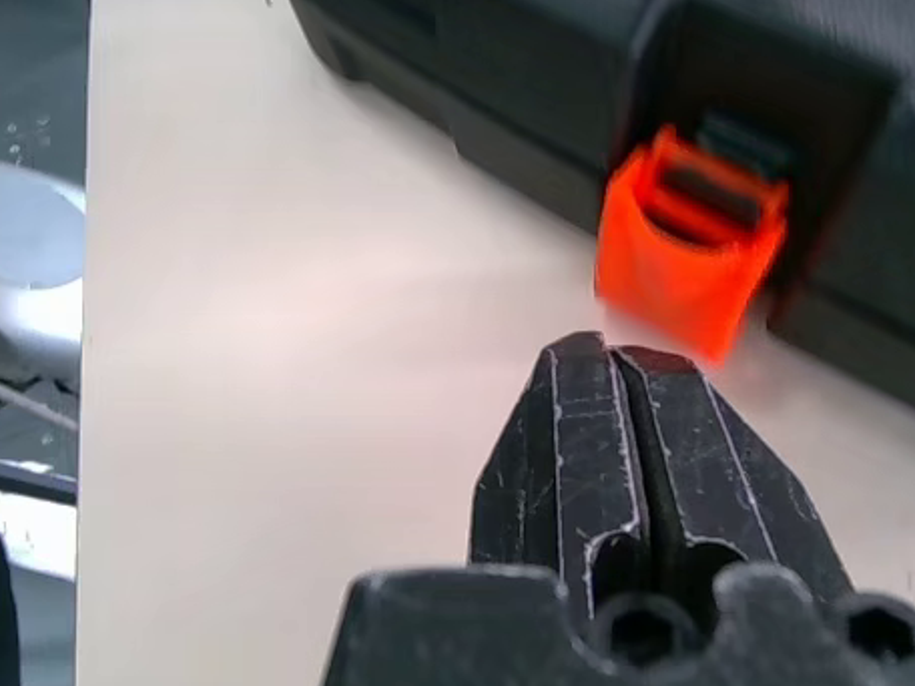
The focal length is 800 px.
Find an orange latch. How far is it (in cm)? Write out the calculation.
Position in the image: (695, 223)
Endpoints: (607, 201), (763, 279)
Span in pixels = √((763 - 607)² + (279 - 201)²) = 174 px
Real span ≈ 3.0 cm
Distance = focal length × real span / span in pixels = 800 × 3.0 / 174 = 13.8 cm
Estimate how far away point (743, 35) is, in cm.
12.4
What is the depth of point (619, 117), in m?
0.137
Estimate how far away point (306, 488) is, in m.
0.149
